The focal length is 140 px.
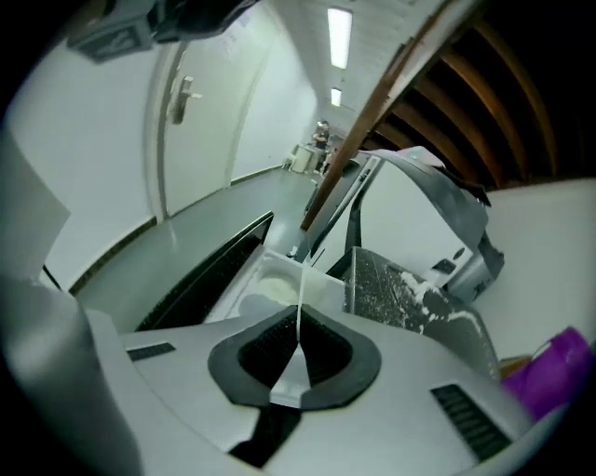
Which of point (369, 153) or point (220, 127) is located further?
point (220, 127)

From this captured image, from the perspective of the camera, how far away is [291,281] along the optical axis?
0.185m

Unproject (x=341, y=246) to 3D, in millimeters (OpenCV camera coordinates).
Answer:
(155, 37, 519)

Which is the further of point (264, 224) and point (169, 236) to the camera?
point (169, 236)

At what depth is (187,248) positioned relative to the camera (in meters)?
0.981

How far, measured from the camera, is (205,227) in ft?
3.980

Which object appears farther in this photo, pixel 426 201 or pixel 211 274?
pixel 426 201

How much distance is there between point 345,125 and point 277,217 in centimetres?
425.1

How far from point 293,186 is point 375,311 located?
9.652ft

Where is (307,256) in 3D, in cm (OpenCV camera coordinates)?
(4.1, 10.8, 78.1)

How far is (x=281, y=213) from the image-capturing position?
191.1 cm

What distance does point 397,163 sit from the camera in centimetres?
36.6

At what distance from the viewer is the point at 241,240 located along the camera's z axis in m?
0.152

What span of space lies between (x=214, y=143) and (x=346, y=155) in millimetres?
1364

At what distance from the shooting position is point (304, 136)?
3656 millimetres

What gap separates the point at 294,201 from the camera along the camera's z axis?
7.667 feet

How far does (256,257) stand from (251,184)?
2.321 m
